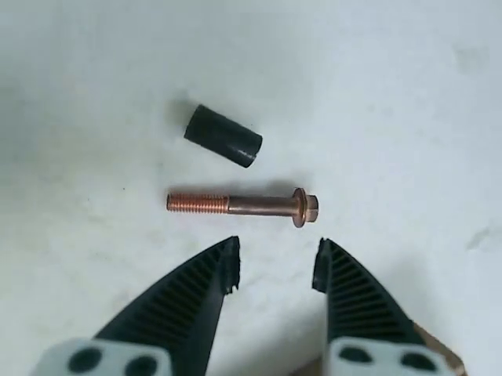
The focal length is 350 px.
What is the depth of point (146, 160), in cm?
17.1
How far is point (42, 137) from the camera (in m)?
0.157
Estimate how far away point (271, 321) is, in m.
0.203
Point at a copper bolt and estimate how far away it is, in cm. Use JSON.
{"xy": [244, 204], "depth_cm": 17.4}
